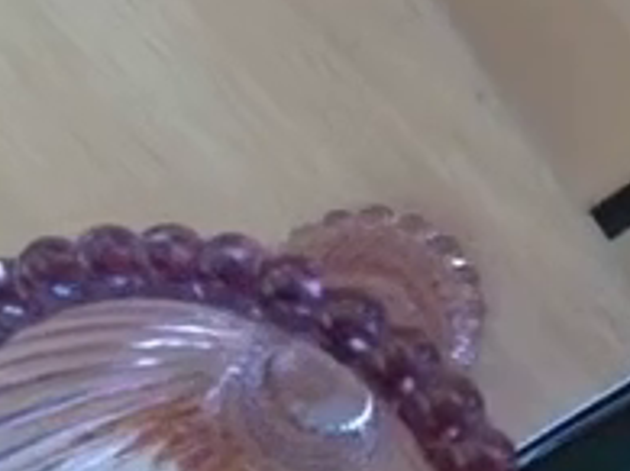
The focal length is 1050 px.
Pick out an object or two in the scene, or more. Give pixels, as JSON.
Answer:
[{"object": "mauve ribbed glass holder", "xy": [150, 462]}]

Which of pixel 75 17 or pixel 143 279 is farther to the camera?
pixel 75 17

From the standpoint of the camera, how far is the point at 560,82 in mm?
307

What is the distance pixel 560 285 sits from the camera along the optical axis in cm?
17.2

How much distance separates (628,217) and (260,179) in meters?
0.16

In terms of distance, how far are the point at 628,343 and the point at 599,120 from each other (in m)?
0.15

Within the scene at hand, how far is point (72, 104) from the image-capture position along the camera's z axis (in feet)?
0.61

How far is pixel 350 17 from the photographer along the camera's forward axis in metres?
0.17

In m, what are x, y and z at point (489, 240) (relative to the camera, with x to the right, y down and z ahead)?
(0.029, 0.001, 0.173)

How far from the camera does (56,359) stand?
11.6 cm

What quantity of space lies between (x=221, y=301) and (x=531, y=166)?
0.08 metres

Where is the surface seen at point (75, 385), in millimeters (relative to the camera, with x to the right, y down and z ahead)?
(-26, 17, 117)

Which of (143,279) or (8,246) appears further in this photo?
(8,246)

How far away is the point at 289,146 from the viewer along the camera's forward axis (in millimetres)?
178

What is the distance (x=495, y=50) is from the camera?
1.016ft

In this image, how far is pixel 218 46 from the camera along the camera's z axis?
178 millimetres
